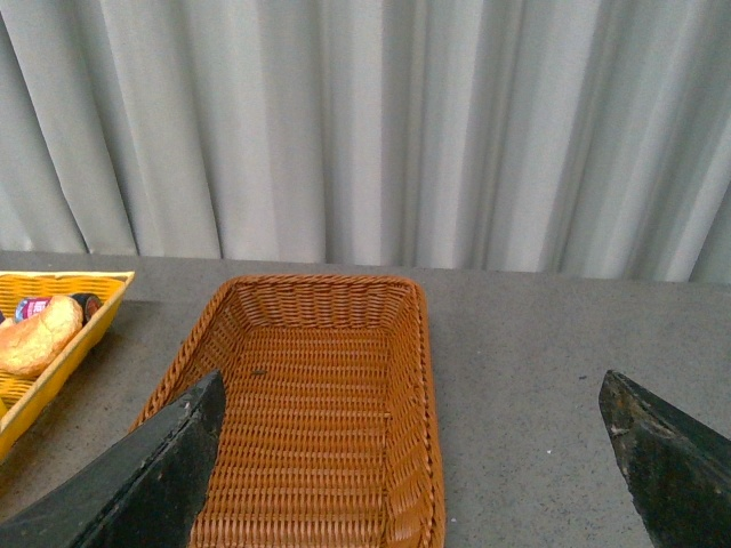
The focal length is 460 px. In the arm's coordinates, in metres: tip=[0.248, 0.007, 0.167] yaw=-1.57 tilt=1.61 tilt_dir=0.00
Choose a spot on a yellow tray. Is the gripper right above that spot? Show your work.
Yellow tray: pixel (24, 396)
Where the gripper would land: below the image
Error right in the image ~ -0.322 m
Error up in the image ~ 0.231 m
Image right, in the arm's axes = (cos(yaw), sin(yaw)) = (cos(-1.57), sin(-1.57)) = (0.001, -1.000)
Image up, in the arm's axes = (-sin(yaw), cos(yaw)) = (1.000, 0.001)
Move = error right * image right + error up * image up = -0.322 * (0.001, -1.000) + 0.231 * (1.000, 0.001) = (0.231, 0.322) m
Goal = tip + move = (0.248, 0.007) + (0.231, 0.322) = (0.479, 0.329) m
Length of the move = sqrt(0.231**2 + 0.322**2) = 0.396 m
Lined up (within 0.02 m)? 0.396 >= 0.02, so no
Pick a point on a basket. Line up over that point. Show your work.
Basket: pixel (328, 461)
Where the gripper would land: below the image
Error right in the image ~ -0.048 m
Error up in the image ~ 0.198 m
Image right, in the arm's axes = (cos(yaw), sin(yaw)) = (cos(-1.57), sin(-1.57)) = (0.001, -1.000)
Image up, in the arm's axes = (-sin(yaw), cos(yaw)) = (1.000, 0.001)
Move = error right * image right + error up * image up = -0.048 * (0.001, -1.000) + 0.198 * (1.000, 0.001) = (0.198, 0.048) m
Goal = tip + move = (0.248, 0.007) + (0.198, 0.048) = (0.446, 0.055) m
Length of the move = sqrt(0.198**2 + 0.048**2) = 0.204 m
Lined up to begin with (within 0.02 m)? 0.204 >= 0.02, so no
